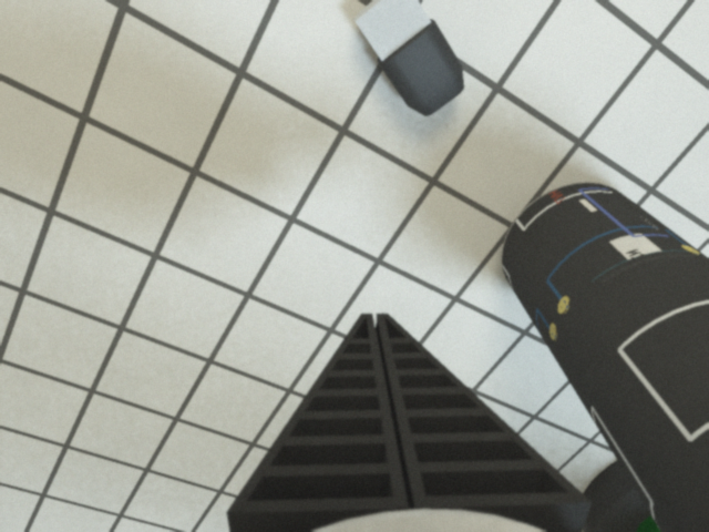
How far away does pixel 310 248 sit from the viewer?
0.659ft

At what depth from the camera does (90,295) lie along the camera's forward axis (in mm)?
204

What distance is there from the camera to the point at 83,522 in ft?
0.881

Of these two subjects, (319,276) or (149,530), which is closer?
(319,276)

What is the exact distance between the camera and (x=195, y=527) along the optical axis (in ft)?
0.909

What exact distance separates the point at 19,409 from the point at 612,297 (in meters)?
0.235

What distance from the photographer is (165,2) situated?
0.157m

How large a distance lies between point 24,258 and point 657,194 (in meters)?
0.235

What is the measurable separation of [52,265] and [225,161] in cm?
7.7

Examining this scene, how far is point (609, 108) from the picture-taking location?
0.183m

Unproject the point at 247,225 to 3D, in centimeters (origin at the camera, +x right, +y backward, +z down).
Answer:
(-3.9, -19.4, -1.5)

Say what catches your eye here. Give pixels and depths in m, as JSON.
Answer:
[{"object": "can", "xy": [624, 335], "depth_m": 0.132}, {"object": "plug", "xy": [412, 53], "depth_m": 0.155}]

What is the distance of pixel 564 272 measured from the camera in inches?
6.33

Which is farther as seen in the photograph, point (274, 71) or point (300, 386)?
point (300, 386)

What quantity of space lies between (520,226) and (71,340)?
7.05 inches

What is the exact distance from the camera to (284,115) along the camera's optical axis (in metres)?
0.176

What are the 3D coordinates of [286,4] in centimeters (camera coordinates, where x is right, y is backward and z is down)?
(-2.0, -15.9, -7.8)

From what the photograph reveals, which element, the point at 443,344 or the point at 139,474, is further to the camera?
the point at 139,474
